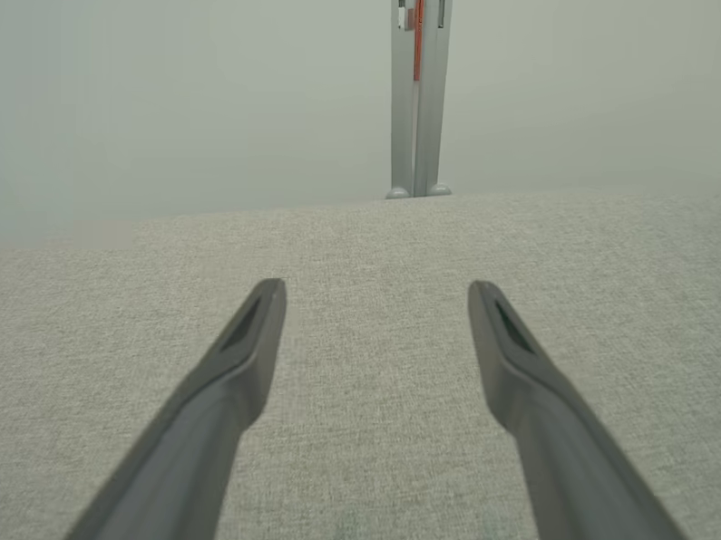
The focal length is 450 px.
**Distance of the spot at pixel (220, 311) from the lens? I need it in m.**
The camera is 0.250 m from the spot at pixel (220, 311).

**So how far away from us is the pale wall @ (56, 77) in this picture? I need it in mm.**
Maybe 557 mm.

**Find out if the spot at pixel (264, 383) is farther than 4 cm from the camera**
Yes.

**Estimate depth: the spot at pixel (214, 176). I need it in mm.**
The depth is 658 mm.

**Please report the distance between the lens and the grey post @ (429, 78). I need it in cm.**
The camera is 62.1 cm from the grey post @ (429, 78).

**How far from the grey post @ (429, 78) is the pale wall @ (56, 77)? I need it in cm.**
I get 49.1 cm.

